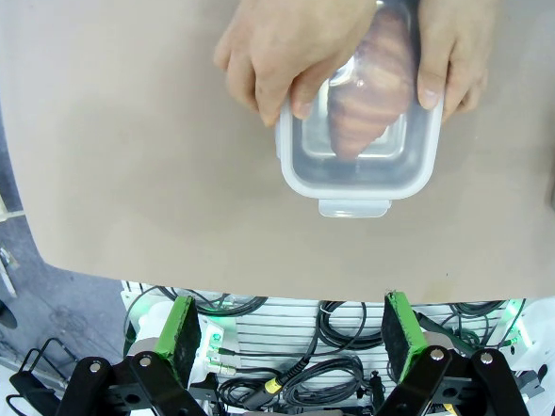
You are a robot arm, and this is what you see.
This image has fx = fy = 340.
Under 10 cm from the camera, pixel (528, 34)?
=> nope
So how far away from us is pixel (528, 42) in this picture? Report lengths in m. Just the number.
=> 0.259
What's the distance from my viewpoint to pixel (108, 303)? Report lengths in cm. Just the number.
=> 175.3
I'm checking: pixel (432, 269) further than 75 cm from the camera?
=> nope
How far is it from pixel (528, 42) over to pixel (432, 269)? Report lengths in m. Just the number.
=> 0.297
